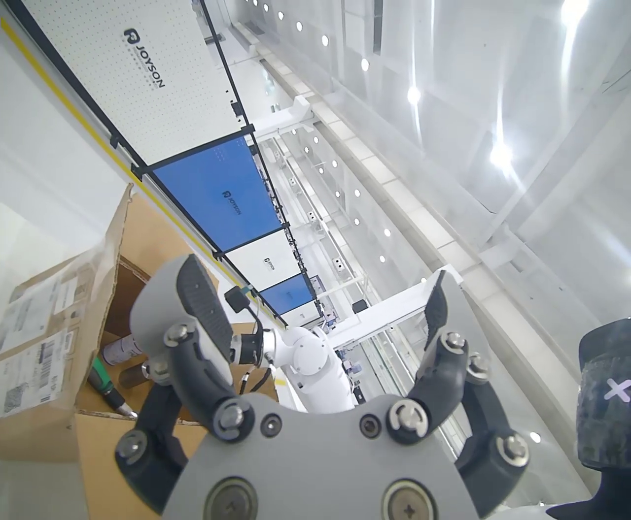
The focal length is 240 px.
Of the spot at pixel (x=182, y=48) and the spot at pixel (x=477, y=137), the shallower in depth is the spot at pixel (x=182, y=48).
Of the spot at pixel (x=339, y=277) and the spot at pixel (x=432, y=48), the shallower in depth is the spot at pixel (x=432, y=48).
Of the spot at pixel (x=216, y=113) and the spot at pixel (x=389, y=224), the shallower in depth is the spot at pixel (x=216, y=113).
